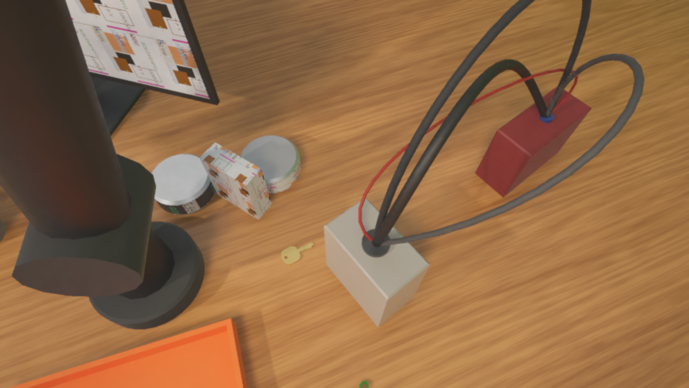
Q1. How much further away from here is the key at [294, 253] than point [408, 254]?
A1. 11.9 centimeters

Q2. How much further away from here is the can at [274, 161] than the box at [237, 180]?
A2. 8.2 centimeters

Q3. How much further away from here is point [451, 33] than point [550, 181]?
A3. 49.9 centimeters

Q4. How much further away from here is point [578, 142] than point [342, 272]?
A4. 16.1 centimeters

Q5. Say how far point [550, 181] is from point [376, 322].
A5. 27.9 centimeters

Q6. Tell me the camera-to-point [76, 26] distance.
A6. 51.2 centimeters

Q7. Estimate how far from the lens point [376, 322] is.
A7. 47.6 centimeters

